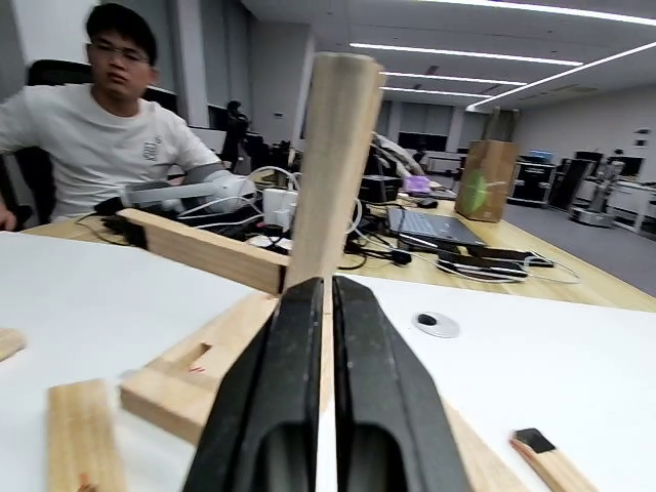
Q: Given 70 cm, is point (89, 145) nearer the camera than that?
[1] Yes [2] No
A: 2
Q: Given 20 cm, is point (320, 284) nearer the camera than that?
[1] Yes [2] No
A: 1
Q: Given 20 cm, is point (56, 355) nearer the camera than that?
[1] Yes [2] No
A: 2
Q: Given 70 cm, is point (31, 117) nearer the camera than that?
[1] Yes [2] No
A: 2
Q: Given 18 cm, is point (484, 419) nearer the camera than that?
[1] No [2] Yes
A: 1
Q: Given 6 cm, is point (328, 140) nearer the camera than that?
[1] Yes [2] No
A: 2
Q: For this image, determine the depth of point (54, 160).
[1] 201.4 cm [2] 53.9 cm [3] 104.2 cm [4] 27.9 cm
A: 3
